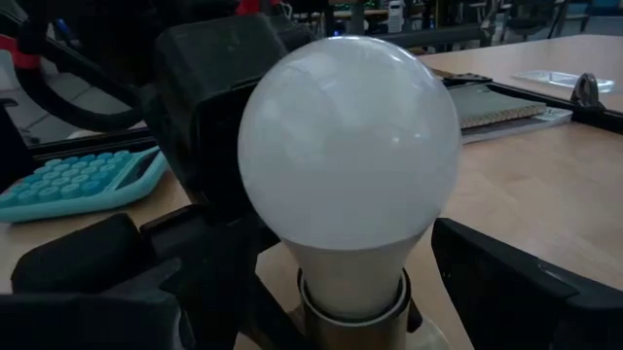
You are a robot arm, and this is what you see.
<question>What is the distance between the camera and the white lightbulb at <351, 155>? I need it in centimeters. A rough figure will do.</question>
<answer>7 cm</answer>
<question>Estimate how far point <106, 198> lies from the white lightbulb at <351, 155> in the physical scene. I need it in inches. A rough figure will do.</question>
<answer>12 in</answer>
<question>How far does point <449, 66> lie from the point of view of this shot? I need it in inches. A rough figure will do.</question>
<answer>32 in</answer>
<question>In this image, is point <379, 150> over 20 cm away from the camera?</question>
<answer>nope</answer>
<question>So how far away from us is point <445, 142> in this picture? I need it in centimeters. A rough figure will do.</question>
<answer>8 cm</answer>
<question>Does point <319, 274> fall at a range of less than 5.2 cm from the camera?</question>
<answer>nope</answer>
